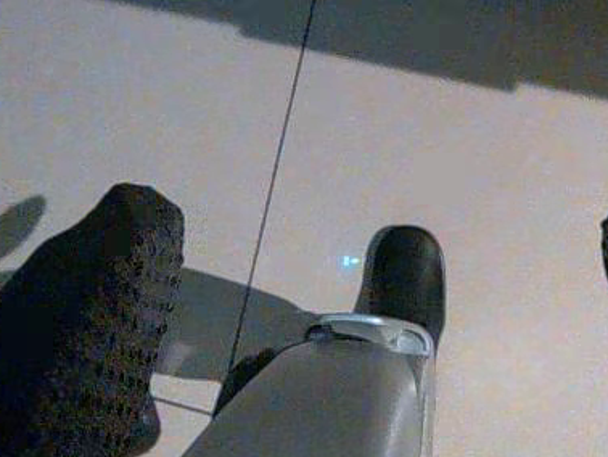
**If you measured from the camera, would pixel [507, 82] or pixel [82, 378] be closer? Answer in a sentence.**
Pixel [82, 378] is nearer.

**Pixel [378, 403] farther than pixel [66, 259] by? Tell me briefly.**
About 13.6 centimeters further away.

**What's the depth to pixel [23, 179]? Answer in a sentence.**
That's 69.0 centimeters.

